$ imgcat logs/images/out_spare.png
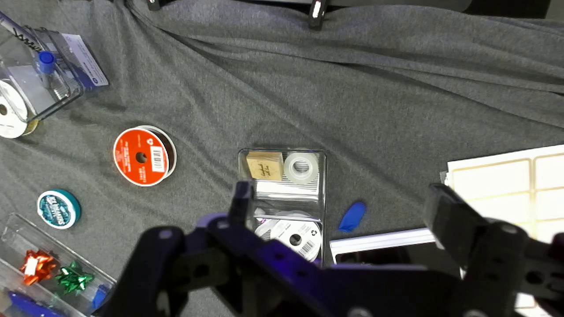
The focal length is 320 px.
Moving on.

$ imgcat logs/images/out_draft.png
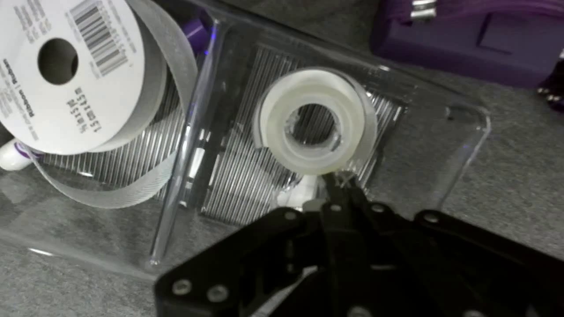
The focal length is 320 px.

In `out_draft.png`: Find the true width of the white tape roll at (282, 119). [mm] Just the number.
65
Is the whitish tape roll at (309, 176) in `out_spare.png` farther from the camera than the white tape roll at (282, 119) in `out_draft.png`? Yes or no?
Yes.
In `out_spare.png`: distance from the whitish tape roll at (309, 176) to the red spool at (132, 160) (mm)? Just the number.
294
